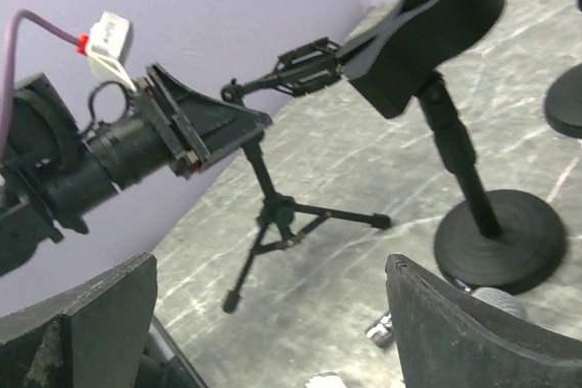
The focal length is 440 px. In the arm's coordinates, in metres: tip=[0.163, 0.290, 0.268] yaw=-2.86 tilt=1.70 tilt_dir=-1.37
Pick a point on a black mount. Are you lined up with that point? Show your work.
Black mount: pixel (306, 70)
Where the gripper would land if lowered vertically: below the picture
Error right in the picture ≈ -0.015 m
Error up in the picture ≈ 0.303 m
Picture right, in the arm's axes = (cos(yaw), sin(yaw)) = (cos(-2.86), sin(-2.86)) = (-0.961, -0.278)
Picture up, in the arm's axes = (-sin(yaw), cos(yaw)) = (0.278, -0.961)
Move = error right × picture right + error up × picture up = -0.015 × (-0.961, -0.278) + 0.303 × (0.278, -0.961) = (0.099, -0.287) m
New position = tip + move = (0.163, 0.290) + (0.099, -0.287) = (0.262, 0.003) m
Length of the move = √(0.099² + (-0.287)²) = 0.304 m
Lined up (within 0.02 m)? 0.304 ≥ 0.02, so no
